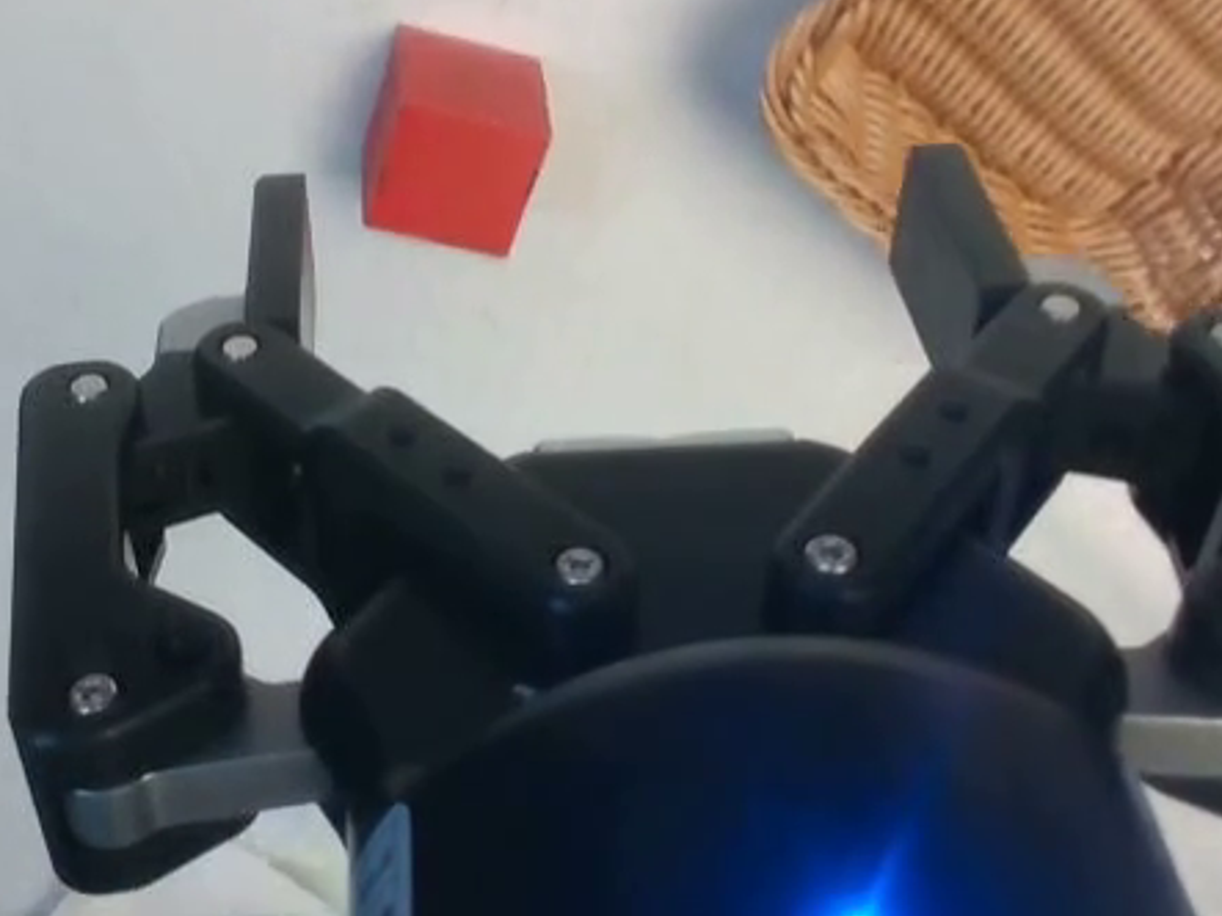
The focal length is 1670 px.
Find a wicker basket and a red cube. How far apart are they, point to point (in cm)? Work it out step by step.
Wicker basket: pixel (1066, 15), depth ≈ 53.3 cm
Red cube: pixel (459, 131), depth ≈ 51.7 cm
Offset in the image plane ≈ 19.5 cm
Depth offset = 53.3 - 51.7 = 1.6 cm
Total distance = √(offset in the image plane² + depth offset²) = √(19.5² + 1.6²) = 19.6 cm
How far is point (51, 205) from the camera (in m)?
0.593
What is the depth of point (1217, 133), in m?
0.564
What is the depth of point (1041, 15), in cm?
53.3
